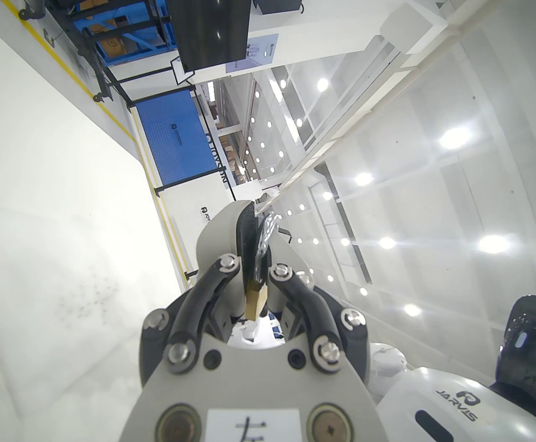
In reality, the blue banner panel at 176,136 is 87.5 cm wide.
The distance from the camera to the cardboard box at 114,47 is 214.6 cm.
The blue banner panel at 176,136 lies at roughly 311.3 cm from the camera.
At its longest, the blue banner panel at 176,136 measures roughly 137.6 cm.
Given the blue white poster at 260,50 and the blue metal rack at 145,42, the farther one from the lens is the blue white poster.
